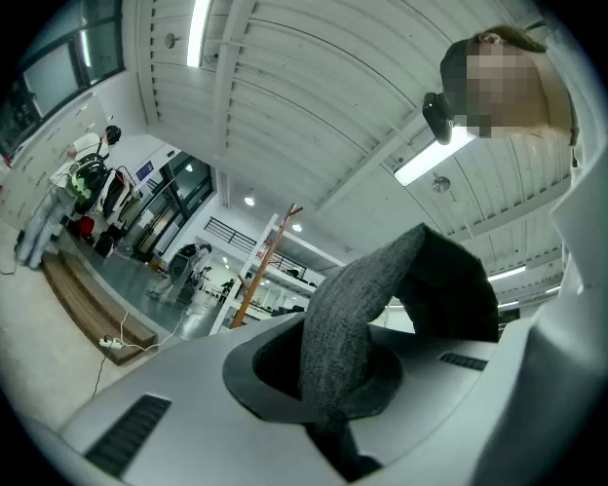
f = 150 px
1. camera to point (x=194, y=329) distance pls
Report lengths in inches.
68.8 inches.
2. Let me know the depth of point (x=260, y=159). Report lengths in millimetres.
2055 millimetres.
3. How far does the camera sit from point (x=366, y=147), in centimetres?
142.2 centimetres.
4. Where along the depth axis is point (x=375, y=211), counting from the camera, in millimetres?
2178 millimetres.
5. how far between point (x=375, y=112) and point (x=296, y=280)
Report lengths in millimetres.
1858 millimetres.
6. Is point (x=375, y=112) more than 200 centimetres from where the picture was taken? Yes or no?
No.
